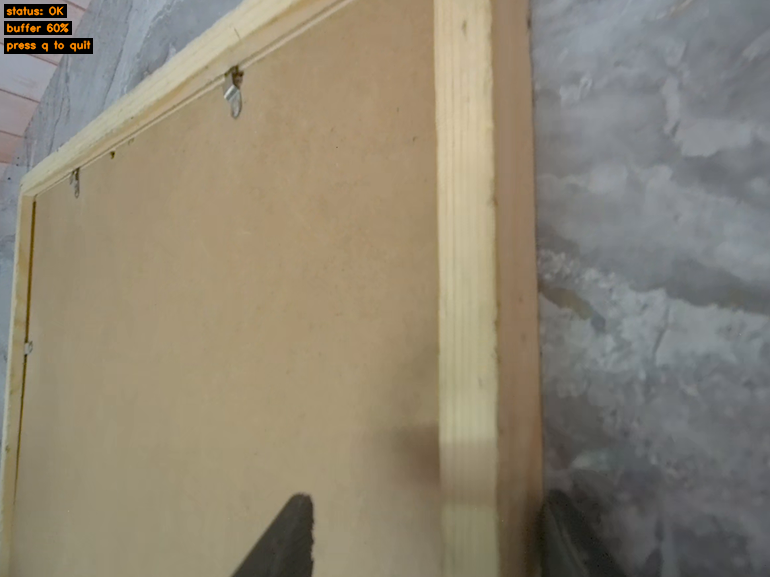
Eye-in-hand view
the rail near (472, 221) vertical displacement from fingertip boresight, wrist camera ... up: 0.054 m
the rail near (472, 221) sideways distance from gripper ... right: 0.011 m
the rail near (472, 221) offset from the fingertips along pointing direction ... 0.023 m
